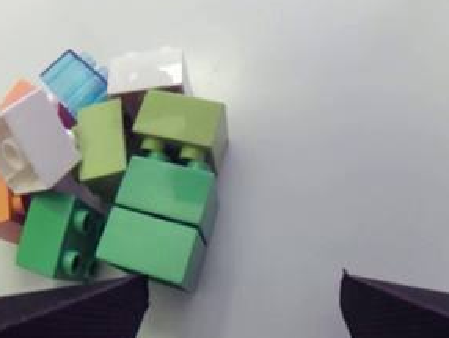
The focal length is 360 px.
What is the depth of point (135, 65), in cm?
13.7
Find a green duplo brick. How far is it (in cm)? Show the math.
Position in the image: (154, 247)
Opposite edges: (144, 273), (161, 219)
Span in the image = √((161 − 144)² + (273 − 219)²) = 57 px
Physical span ≈ 1.9 cm
Depth = focal length × physical span ÷ span in the image = 360 × 1.9 ÷ 57 = 12.0 cm
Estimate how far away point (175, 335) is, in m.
0.135
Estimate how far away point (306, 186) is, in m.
0.153
